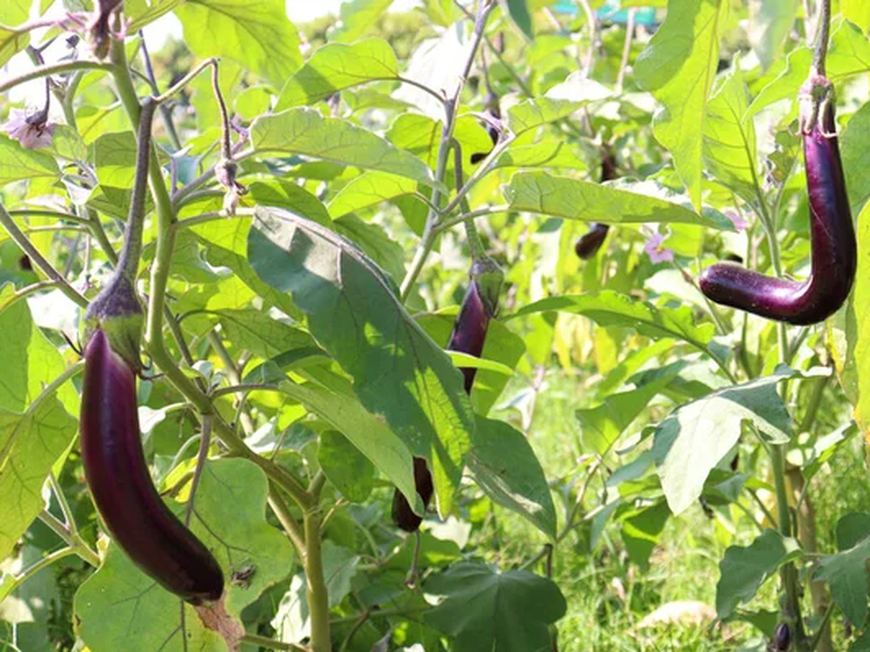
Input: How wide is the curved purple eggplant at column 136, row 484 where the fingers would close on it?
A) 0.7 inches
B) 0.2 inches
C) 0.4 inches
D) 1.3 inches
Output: D
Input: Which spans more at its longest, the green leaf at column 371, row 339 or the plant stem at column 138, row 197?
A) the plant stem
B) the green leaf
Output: B
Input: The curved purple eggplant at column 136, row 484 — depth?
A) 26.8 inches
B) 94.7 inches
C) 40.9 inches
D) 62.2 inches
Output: C
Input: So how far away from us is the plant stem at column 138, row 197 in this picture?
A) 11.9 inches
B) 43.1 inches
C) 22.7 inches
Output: B
